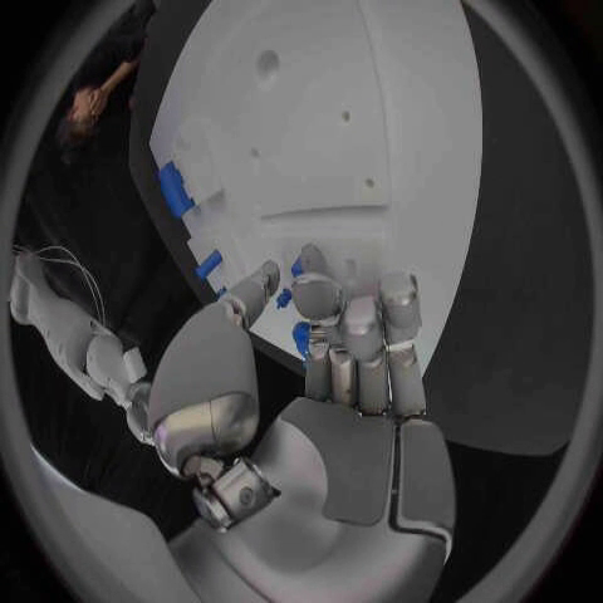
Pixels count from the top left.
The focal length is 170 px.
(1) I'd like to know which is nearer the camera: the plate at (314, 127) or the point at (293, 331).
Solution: The plate at (314, 127)
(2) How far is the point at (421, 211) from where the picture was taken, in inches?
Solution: About 3.1 inches
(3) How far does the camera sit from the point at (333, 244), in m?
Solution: About 0.117 metres
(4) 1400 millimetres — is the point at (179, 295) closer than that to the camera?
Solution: Yes
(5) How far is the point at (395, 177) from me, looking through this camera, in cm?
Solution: About 7.8 centimetres
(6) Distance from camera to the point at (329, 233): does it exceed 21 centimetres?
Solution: No
